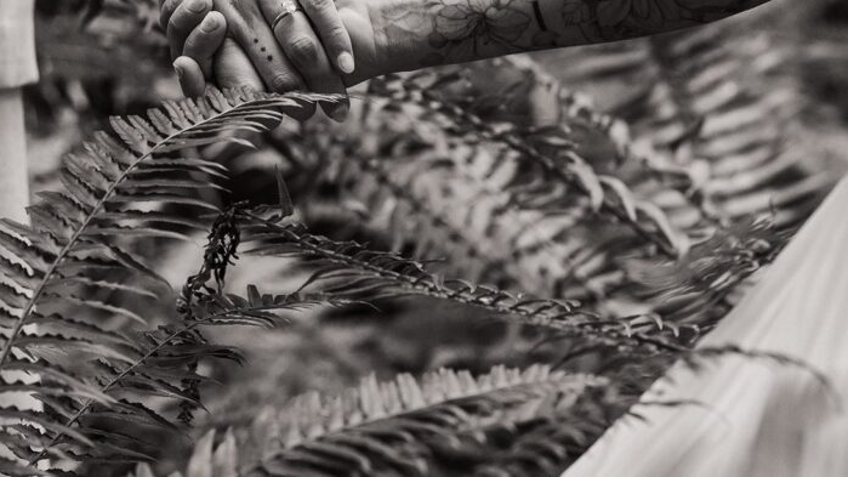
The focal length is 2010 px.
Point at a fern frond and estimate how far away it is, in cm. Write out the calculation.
Pixel: (416, 278)
Endpoints: (244, 237), (688, 345)
Size in pixels = sqrt((688 - 244)**2 + (345 - 237)**2) = 457 px
Real size ~ 26.0 cm
Depth = focal length * real size / size in pixels = 2010 * 26.0 / 457 = 114.4 cm
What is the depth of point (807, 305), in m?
1.072
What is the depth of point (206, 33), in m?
1.366
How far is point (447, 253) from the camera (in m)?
1.872
